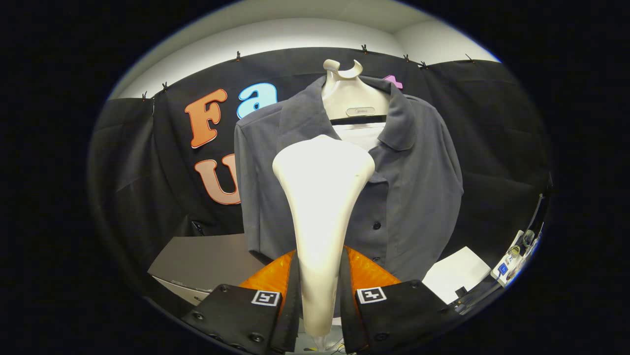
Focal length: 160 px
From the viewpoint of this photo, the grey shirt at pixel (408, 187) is 10.2 inches away.
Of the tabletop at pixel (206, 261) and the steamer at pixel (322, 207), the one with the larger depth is the tabletop.
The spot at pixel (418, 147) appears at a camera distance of 9.6 inches.
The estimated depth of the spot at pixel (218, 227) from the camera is 38.8 inches.
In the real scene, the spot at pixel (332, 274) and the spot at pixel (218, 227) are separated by 46.8 inches, point to point.
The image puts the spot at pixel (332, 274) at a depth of 4.4 inches.
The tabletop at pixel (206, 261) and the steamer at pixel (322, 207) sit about 20.2 inches from each other.
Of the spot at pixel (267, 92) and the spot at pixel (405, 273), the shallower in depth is the spot at pixel (405, 273).
